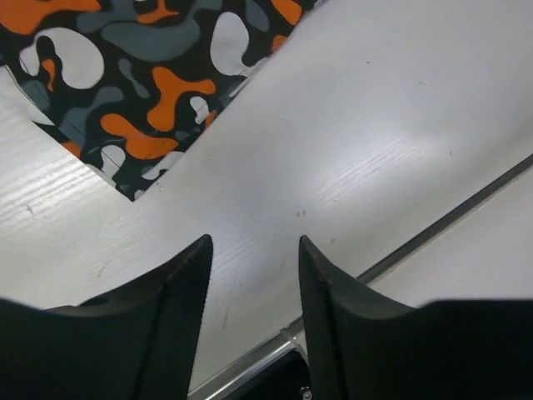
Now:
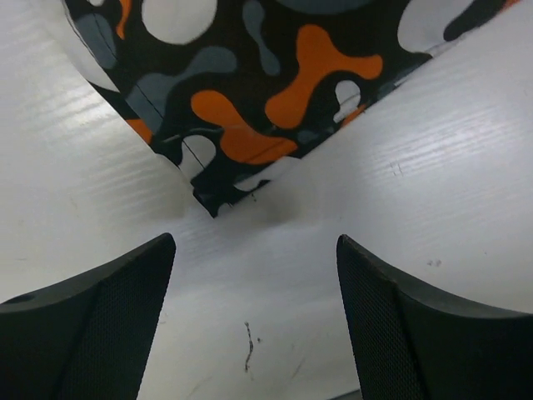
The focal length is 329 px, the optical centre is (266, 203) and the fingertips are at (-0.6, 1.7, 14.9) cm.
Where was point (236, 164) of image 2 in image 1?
[140, 160]
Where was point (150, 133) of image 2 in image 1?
[79, 150]
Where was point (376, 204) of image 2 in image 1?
[245, 177]
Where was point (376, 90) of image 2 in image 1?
[217, 100]
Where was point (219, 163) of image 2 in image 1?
[129, 162]
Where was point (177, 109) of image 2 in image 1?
[93, 129]
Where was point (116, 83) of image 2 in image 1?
[51, 119]
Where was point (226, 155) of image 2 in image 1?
[132, 156]
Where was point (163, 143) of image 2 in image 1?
[89, 154]
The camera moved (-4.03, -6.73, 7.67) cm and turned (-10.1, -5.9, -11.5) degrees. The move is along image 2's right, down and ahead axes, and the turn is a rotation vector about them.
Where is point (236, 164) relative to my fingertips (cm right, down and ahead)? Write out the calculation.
Same point in image 1: (140, 160)
Lens distortion: small
Corrected for the turn = (140, 160) rotated by (10.1, 5.9, 11.5) degrees = (190, 80)
Disparity in y = 80 - 164 = -84 px
Pixels from centre = 80 - 203 = -123 px
Depth = (focal length · move down - pixels from centre · move ahead) / disparity = (329 · (-6.73) - (-123) · 7.67) / (-84) = (-2214.17 - (-943.41)) / (-84) = -1270.76 / (-84) = 15.1 cm
Right of the camera = (x - centre x) · depth / focal length = (236 - 266) · 15.1 / 329 = -1.4 cm
Down from the camera = (y - centre y) · depth / focal length = (164 - 203) · 15.1 / 329 = -1.8 cm
Offset = (right, down, depth) - fingertips = (-1.4, -1.8, 15.1) - (-0.6, 1.7, 14.9) = (-0.8, -3.5, 0.2) cm
Would the fingertips close on that exact spot? no
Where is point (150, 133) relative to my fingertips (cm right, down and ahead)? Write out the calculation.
Same point in image 1: (79, 150)
Lens distortion: small
Corrected for the turn = (79, 150) rotated by (10.1, 5.9, 11.5) degrees = (133, 59)
Disparity in y = 59 - 133 = -74 px
Pixels from centre = 59 - 203 = -144 px
Depth = (focal length · move down - pixels from centre · move ahead) / disparity = (329 · (-6.73) - (-144) · 7.67) / (-74) = (-2214.17 - (-1104.48)) / (-74) = -1109.69 / (-74) = 15.0 cm
Right of the camera = (x - centre x) · depth / focal length = (150 - 266) · 15.0 / 329 = -5.3 cm
Down from the camera = (y - centre y) · depth / focal length = (133 - 203) · 15.0 / 329 = -3.2 cm
Offset = (right, down, depth) - fingertips = (-5.3, -3.2, 15.0) - (-0.6, 1.7, 14.9) = (-4.7, -4.9, 0.1) cm
Would the fingertips close on that exact spot? no
